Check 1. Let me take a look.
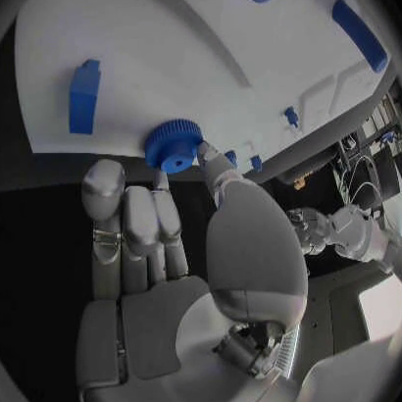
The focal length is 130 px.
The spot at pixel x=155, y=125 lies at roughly 10cm from the camera.
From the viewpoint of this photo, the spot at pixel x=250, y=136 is 17cm away.
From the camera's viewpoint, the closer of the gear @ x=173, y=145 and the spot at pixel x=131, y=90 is the spot at pixel x=131, y=90.
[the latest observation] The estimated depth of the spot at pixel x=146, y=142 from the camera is 11cm.
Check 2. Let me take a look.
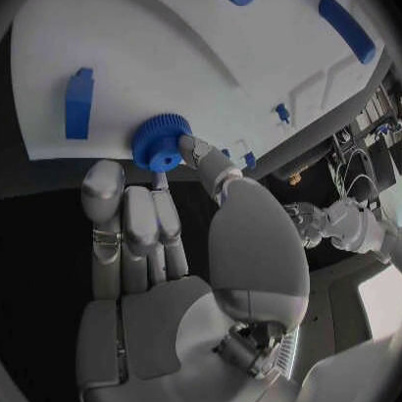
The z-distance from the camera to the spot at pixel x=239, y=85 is 9cm.
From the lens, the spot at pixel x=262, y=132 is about 19cm away.
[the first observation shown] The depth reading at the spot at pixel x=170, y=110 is 9cm.
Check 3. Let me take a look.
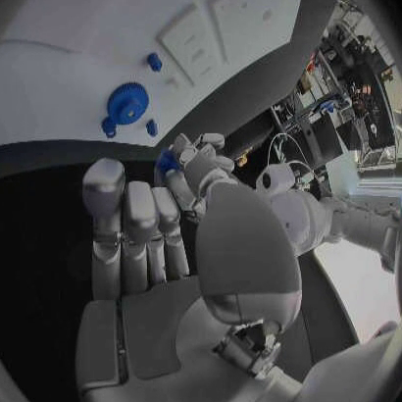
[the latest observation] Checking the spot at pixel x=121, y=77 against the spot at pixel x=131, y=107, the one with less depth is the spot at pixel x=121, y=77.
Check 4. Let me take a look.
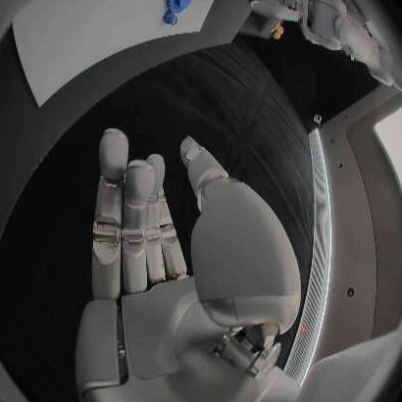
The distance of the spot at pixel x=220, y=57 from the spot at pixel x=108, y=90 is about 145cm.
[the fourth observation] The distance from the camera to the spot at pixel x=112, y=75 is 16cm.
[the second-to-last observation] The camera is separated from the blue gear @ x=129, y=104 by 14cm.
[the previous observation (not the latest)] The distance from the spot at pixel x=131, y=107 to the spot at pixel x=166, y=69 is 7cm.
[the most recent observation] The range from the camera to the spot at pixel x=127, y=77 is 19cm.
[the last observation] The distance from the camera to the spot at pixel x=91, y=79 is 12cm.
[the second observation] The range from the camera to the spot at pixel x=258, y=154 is 29cm.
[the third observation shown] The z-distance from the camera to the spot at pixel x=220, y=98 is 29cm.
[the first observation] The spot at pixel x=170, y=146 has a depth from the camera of 10cm.
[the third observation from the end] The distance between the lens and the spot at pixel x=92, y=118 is 6cm.
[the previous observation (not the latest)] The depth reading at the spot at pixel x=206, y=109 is 31cm.
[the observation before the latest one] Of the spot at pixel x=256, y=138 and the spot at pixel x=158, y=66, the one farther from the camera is the spot at pixel x=256, y=138.
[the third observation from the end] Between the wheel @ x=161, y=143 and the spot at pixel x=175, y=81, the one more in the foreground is the spot at pixel x=175, y=81.
